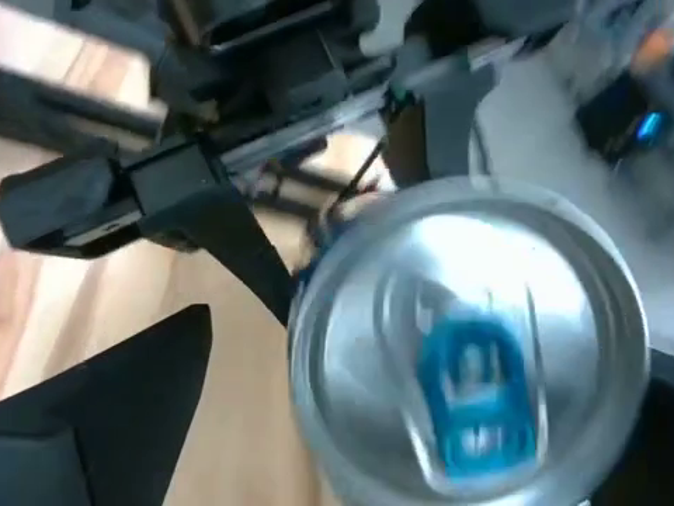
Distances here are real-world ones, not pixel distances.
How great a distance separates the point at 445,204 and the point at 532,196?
0.012 meters

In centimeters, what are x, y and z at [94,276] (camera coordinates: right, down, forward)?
(-21.5, 2.1, 39.9)

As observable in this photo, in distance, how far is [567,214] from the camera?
6.2 centimetres

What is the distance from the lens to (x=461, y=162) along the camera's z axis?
0.499 feet

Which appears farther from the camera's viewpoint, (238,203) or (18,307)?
(18,307)

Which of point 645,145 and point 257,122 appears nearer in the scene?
point 257,122

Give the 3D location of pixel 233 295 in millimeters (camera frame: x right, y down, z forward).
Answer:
(-103, 42, 452)

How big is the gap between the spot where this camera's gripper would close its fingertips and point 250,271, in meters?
0.044

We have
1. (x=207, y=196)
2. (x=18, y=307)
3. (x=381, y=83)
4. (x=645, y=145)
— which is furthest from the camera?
(x=645, y=145)

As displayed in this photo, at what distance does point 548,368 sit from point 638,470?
0.078 ft

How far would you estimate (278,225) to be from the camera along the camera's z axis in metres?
0.523

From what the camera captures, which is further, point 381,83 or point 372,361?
point 381,83

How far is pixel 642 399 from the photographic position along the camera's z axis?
0.234 feet

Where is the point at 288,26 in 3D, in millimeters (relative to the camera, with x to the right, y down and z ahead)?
(-14, -65, 129)

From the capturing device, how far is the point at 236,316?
442 mm

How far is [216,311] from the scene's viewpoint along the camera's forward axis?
435 millimetres

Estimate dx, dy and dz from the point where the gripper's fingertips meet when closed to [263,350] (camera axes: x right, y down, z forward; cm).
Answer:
(-7.9, 7.6, 32.6)

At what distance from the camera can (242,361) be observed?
0.420m

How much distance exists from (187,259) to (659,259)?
317.5 centimetres

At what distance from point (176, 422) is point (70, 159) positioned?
77mm

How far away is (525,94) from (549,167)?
0.739 meters

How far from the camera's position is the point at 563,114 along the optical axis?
3330mm

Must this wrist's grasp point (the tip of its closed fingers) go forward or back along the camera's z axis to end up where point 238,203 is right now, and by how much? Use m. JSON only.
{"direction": "forward", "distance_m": 0.019}

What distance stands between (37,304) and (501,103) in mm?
3097

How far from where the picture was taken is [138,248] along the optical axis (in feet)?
1.414

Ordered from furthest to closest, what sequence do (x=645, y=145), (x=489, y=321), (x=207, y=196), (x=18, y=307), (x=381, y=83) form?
(x=645, y=145)
(x=18, y=307)
(x=381, y=83)
(x=207, y=196)
(x=489, y=321)

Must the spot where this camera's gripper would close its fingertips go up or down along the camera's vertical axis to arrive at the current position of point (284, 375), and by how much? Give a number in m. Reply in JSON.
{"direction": "down", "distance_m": 0.099}
